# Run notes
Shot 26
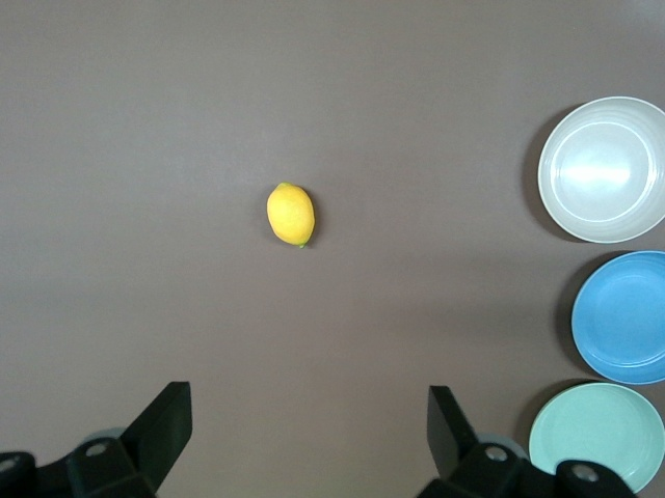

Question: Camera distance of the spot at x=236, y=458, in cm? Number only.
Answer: 64.8

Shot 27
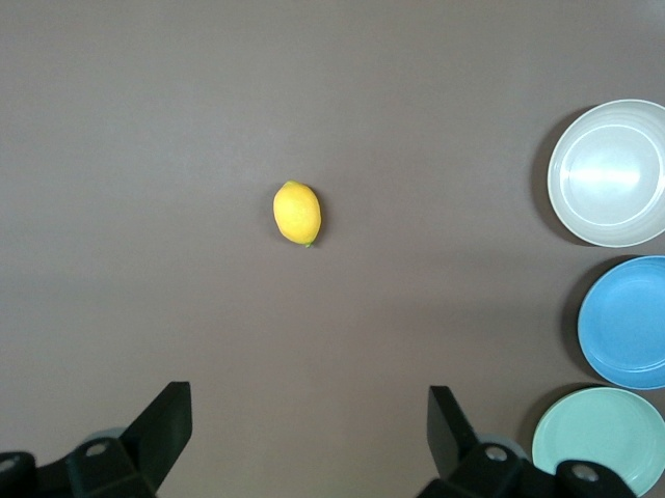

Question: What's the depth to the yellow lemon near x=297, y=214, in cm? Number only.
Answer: 53.9

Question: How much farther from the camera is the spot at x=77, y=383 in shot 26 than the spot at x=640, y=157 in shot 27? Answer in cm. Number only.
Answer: 8.8

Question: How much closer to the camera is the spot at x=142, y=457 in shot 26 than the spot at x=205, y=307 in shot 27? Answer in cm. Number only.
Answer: 50.0

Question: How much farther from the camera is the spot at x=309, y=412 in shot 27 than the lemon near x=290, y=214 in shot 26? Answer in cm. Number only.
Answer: 8.6

